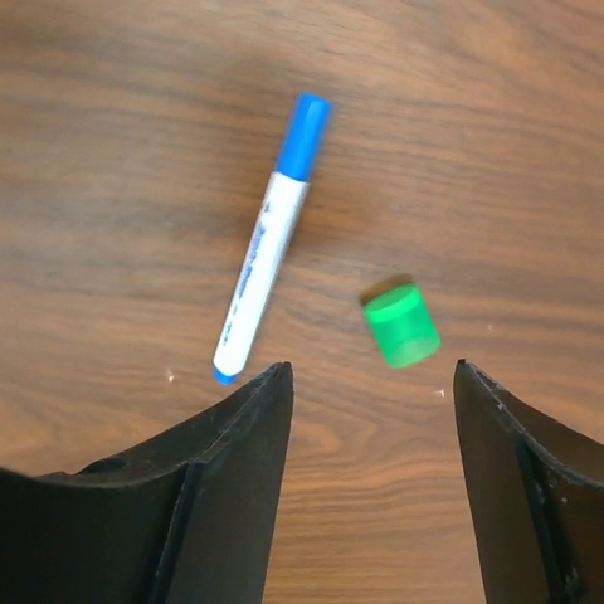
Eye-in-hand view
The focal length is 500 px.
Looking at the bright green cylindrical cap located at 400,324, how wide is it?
About 26 mm.
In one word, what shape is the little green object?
Cylinder
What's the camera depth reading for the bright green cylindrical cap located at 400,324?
Depth: 214 mm.
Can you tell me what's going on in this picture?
Two dark gripper fingers hover over a brown wood-grain surface where a white marker with a blue cap lies near a small green cylindrical object.
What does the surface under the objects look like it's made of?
Brown wood or wood-look laminate
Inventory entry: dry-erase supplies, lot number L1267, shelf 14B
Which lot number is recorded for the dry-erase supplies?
The lot number recorded is L1267.
